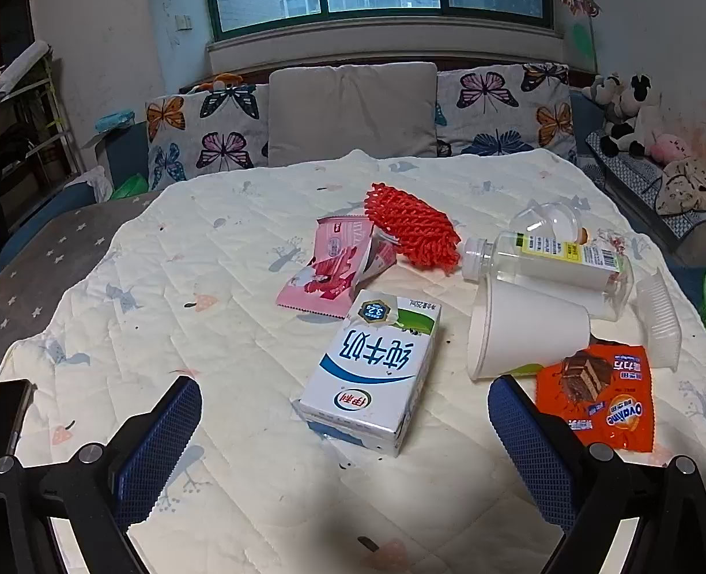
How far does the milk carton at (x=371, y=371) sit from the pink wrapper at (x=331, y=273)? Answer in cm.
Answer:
Approximately 13.5 centimetres.
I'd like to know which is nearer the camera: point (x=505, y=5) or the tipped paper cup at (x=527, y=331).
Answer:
The tipped paper cup at (x=527, y=331).
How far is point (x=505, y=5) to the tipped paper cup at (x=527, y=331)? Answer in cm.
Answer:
Approximately 223.8 centimetres.
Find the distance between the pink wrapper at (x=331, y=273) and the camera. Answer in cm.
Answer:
Approximately 33.2 centimetres.
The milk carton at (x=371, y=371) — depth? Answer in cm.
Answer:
Approximately 21.9 centimetres.
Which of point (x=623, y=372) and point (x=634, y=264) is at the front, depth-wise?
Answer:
Point (x=623, y=372).
